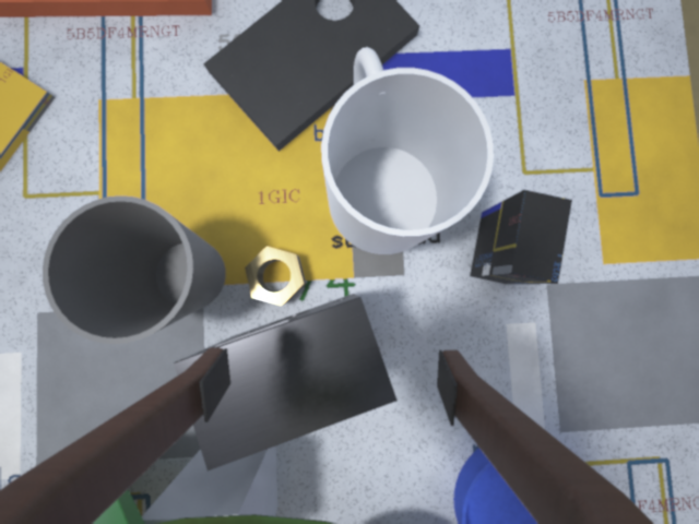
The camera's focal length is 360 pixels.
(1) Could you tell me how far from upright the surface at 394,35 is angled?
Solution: 90°
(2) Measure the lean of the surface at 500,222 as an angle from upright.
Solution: 0°
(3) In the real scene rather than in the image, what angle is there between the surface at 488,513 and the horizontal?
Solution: 0°
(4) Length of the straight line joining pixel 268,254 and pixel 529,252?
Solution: 17.4 cm
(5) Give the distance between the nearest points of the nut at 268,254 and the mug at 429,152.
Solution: 3.7 cm
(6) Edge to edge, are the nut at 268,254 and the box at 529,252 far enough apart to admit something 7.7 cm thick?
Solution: Yes
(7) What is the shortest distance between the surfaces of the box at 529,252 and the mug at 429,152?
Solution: 3.4 cm
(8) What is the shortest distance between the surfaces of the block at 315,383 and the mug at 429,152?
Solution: 3.5 cm
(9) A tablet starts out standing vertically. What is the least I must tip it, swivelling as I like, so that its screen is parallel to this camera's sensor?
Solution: 86°
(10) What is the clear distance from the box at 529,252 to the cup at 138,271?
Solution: 18.2 cm
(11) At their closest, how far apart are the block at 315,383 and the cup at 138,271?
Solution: 1.9 cm
